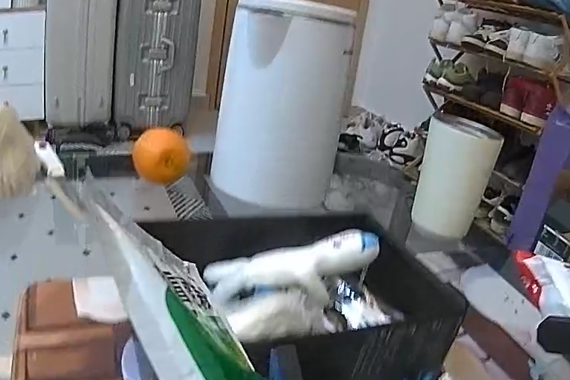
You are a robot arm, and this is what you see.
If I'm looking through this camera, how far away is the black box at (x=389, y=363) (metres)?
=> 0.234 metres
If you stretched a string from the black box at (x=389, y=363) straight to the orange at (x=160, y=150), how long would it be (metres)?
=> 0.337 metres
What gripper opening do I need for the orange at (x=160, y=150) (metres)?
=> 0.063 metres
